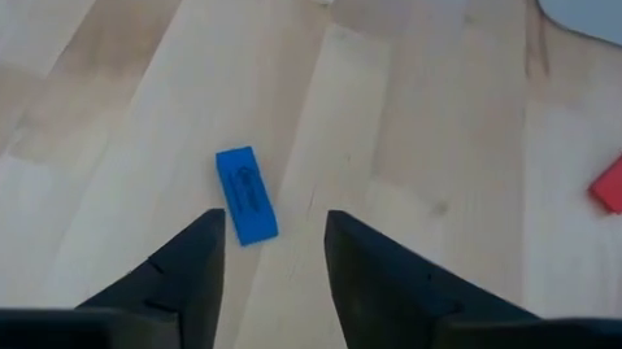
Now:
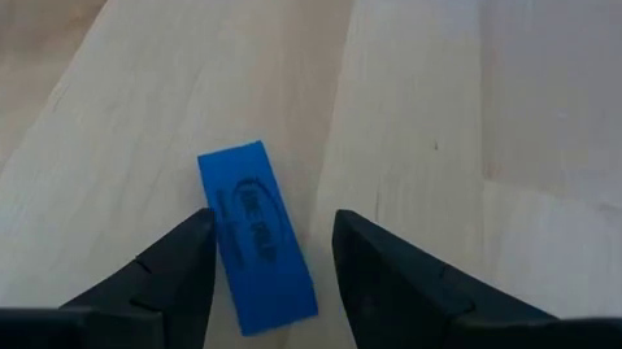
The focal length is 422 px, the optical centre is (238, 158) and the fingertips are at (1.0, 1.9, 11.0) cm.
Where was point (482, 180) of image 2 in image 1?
[368, 181]
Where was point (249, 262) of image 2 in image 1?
[247, 212]
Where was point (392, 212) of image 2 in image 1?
[321, 194]
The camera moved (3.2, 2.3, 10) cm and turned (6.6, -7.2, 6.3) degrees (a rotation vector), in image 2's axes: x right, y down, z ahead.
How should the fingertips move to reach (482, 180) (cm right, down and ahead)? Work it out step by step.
In image 1: (368, 181)
Lens distortion: small
With the camera's turn undone = (368, 181) rotated by (-6.6, 7.2, -6.3) degrees = (435, 214)
Shift in x = 435 - 482 = -47 px
Pixels from centre = 435 - 238 = 197 px
Depth = (focal length * move right - pixels from centre * move ahead) / shift = (422 * 3.2 - 197 * 10) / (-47) = (1350.4 - 1970) / (-47) = -619.6 / (-47) = 13.2 cm
Right of the camera = (x - centre x) * depth / focal length = (482 - 238) * 13.2 / 422 = 7.6 cm
Down from the camera = (y - centre y) * depth / focal length = (180 - 158) * 13.2 / 422 = 0.7 cm
Offset = (right, down, depth) - fingertips = (7.6, 0.7, 13.2) - (1.0, 1.9, 11.0) = (6.6, -1.2, 2.2) cm
Would the fingertips close on that exact spot? no
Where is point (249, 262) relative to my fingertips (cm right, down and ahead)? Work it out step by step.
In image 1: (247, 212)
Lens distortion: small
With the camera's turn undone = (247, 212) rotated by (-6.6, 7.2, -6.3) degrees = (310, 259)
Shift in x = 310 - 249 = 61 px
Pixels from centre = 310 - 238 = 72 px
Depth = (focal length * move right - pixels from centre * move ahead) / shift = (422 * 3.2 - 72 * 10) / 61 = (1350.4 - 720) / 61 = 630.4 / 61 = 10.3 cm
Right of the camera = (x - centre x) * depth / focal length = (249 - 238) * 10.3 / 422 = 0.3 cm
Down from the camera = (y - centre y) * depth / focal length = (262 - 158) * 10.3 / 422 = 2.5 cm
Offset = (right, down, depth) - fingertips = (0.3, 2.5, 10.3) - (1.0, 1.9, 11.0) = (-0.7, 0.6, -0.7) cm
Would the fingertips close on that exact spot? yes
